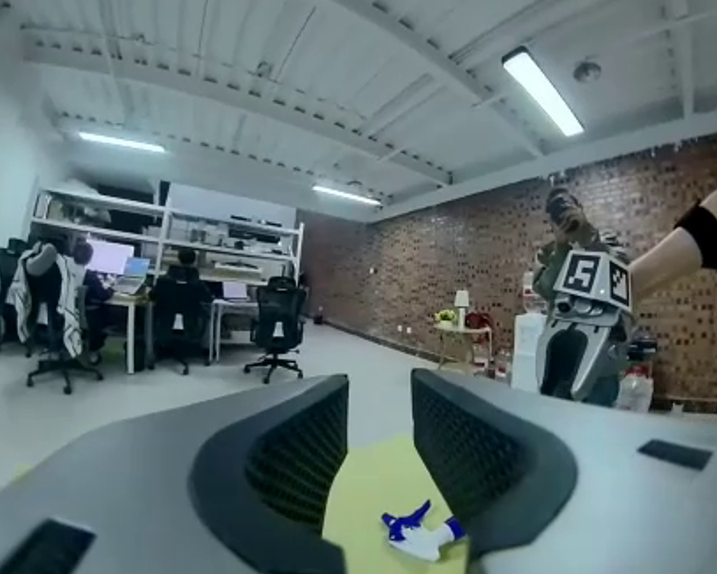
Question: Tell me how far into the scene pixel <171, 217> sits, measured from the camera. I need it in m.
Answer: 3.224 m

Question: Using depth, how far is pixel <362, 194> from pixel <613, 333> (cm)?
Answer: 420.3 cm

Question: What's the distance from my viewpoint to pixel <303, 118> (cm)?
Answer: 252.0 cm

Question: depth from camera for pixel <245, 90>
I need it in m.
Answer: 2.121 m

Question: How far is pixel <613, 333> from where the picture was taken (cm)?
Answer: 26.1 cm

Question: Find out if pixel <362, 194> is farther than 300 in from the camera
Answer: no

